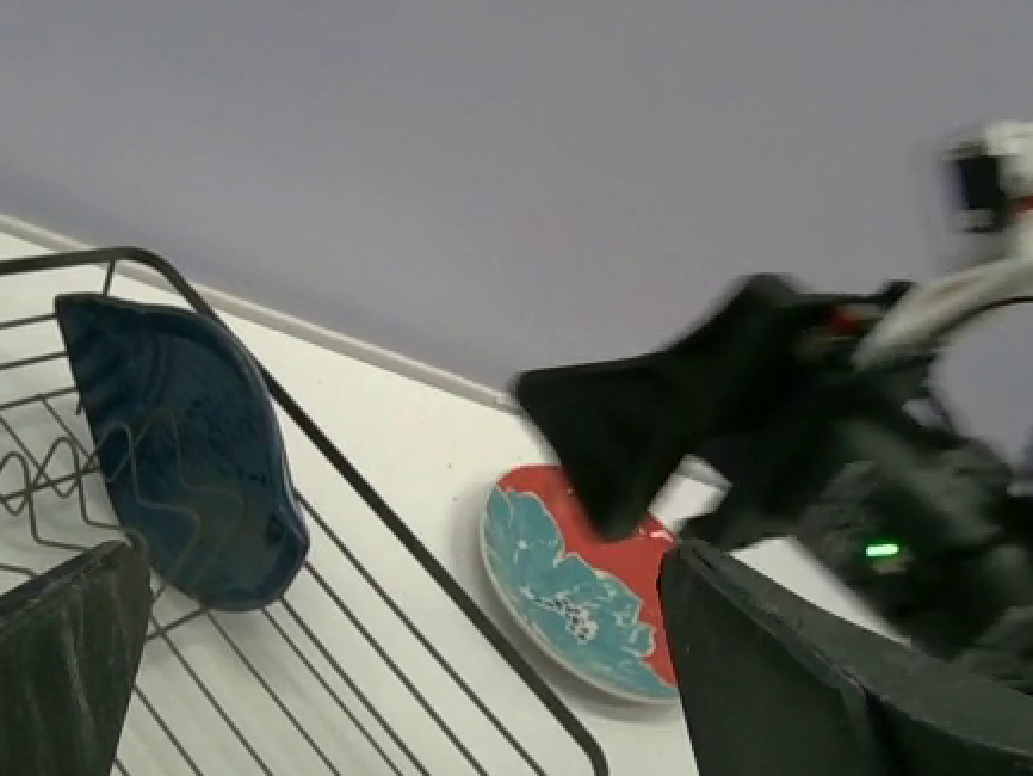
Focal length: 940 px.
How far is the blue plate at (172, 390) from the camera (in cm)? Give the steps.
Real size ≈ 16.6 cm
Edges: (147, 306), (239, 609)
Size in the image = √((239 - 147)² + (609 - 306)²) = 317 px
Depth = focal length · real size / size in the image = 940 · 16.6 / 317 = 49.2 cm
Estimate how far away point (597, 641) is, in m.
0.67
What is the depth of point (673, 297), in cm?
79.4
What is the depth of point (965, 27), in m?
0.64
